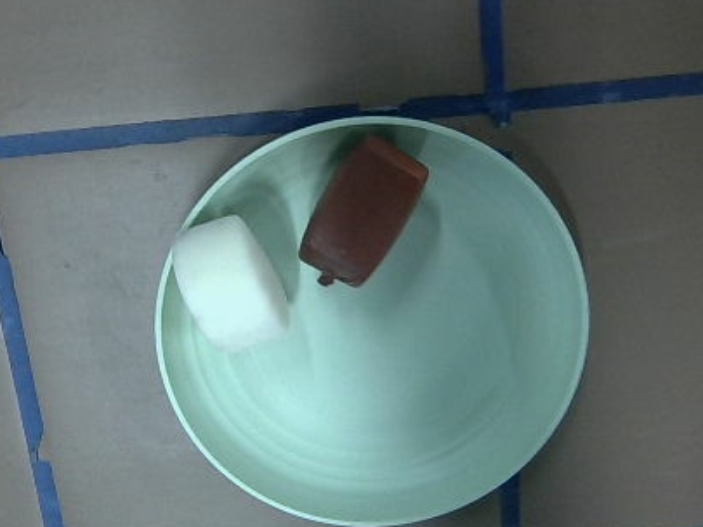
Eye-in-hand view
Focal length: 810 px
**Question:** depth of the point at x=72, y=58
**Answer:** 14.3 inches

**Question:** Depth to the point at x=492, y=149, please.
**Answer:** 14.2 inches

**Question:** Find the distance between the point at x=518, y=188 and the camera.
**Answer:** 14.7 inches

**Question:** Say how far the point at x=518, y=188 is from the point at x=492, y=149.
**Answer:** 1.0 inches

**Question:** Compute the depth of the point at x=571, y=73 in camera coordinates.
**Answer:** 14.8 inches

